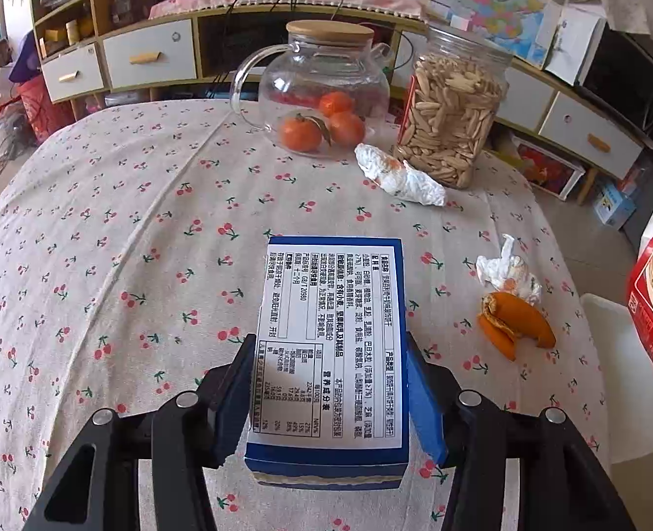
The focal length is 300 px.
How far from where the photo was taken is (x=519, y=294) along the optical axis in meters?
0.19

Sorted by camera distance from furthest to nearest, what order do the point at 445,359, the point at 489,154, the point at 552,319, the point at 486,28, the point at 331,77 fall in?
the point at 486,28, the point at 489,154, the point at 331,77, the point at 552,319, the point at 445,359

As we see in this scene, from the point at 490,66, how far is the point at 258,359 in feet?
0.91

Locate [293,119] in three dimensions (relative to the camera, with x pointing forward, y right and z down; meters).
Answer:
(0.266, -0.032, -0.139)

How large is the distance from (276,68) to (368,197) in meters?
0.15

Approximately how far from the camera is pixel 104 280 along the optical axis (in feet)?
0.60

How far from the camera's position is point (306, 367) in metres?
0.10

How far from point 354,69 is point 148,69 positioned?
85.3 centimetres

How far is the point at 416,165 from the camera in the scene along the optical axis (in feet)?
0.92

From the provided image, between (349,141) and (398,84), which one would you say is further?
(398,84)

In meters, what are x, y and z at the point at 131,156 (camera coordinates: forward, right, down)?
(0.271, -0.217, -0.121)

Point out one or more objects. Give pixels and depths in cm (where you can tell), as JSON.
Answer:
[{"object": "table", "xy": [90, 246], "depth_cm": 20.1}, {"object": "crumpled tissue", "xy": [507, 271], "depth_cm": 19.0}, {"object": "glass pot", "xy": [323, 89]}, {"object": "blue box", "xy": [330, 335], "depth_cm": 10.9}, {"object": "orange peel", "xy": [515, 322], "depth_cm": 17.8}]

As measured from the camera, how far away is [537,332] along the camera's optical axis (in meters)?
0.18

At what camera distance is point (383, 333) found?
0.357 ft

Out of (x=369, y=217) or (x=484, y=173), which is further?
(x=484, y=173)

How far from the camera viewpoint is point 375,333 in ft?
0.36

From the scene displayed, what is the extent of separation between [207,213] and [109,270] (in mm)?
93

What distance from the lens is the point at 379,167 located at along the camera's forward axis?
0.25 meters
